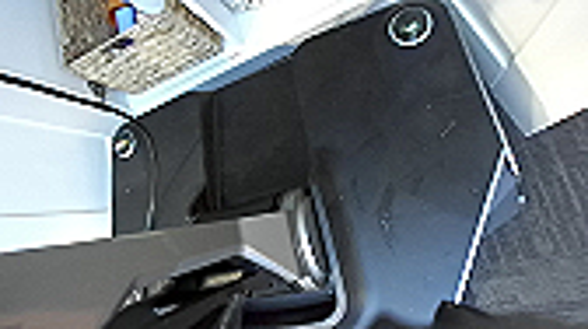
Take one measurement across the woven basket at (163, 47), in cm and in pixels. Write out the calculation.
True size ≈ 37.3 cm
Endpoints: (64, 47), (218, 47)
Size in the image = 218 - 64 = 154 px
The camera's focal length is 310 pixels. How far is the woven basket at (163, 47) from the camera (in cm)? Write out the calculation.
Depth = focal length × true size / size in the image = 310 × 37.3 / 154 = 75.1 cm
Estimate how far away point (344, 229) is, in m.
0.404
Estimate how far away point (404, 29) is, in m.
0.418
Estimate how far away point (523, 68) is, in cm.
42.1
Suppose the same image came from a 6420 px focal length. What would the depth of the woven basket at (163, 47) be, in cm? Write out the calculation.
Depth = focal length × true size / size in the image = 6420 × 37.3 / 154 = 1555.0 cm
